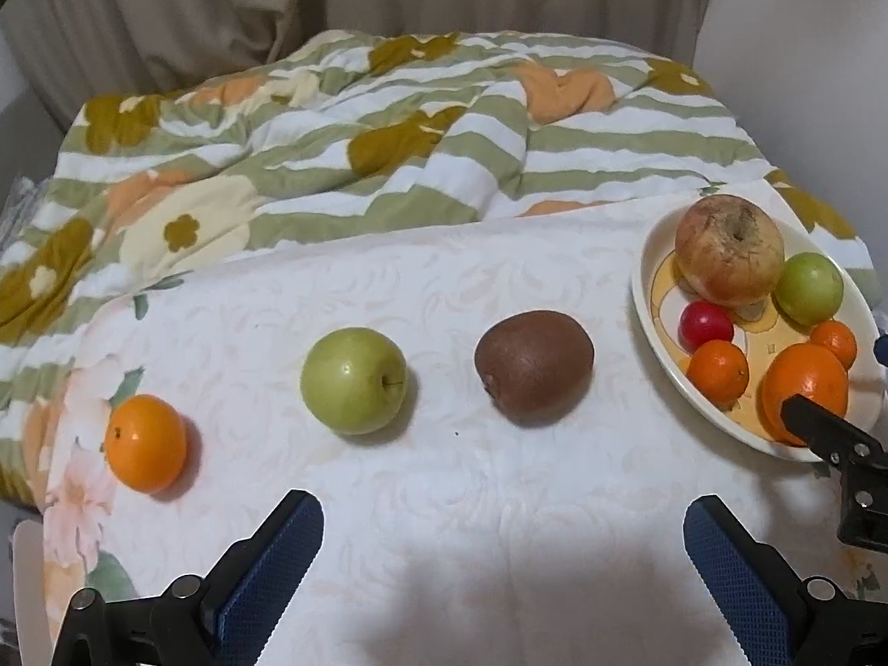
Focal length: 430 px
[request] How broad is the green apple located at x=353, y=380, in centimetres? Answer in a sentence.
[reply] The real width of the green apple located at x=353, y=380 is roughly 5.4 centimetres.
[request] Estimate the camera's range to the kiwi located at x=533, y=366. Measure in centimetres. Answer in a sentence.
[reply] The z-distance from the camera to the kiwi located at x=533, y=366 is 20.5 centimetres.
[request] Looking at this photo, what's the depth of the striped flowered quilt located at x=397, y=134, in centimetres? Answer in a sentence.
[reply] The range from the camera to the striped flowered quilt located at x=397, y=134 is 59.3 centimetres.
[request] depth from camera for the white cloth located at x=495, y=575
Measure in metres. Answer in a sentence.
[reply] In camera coordinates, the white cloth located at x=495, y=575 has a depth of 0.192 metres.
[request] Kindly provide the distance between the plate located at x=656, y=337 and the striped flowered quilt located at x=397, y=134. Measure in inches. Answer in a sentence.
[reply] The striped flowered quilt located at x=397, y=134 lies at a distance from the plate located at x=656, y=337 of about 22.8 inches.
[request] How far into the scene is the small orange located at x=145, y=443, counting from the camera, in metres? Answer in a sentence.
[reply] Relative to the camera, the small orange located at x=145, y=443 sits at a depth of 0.172 metres.
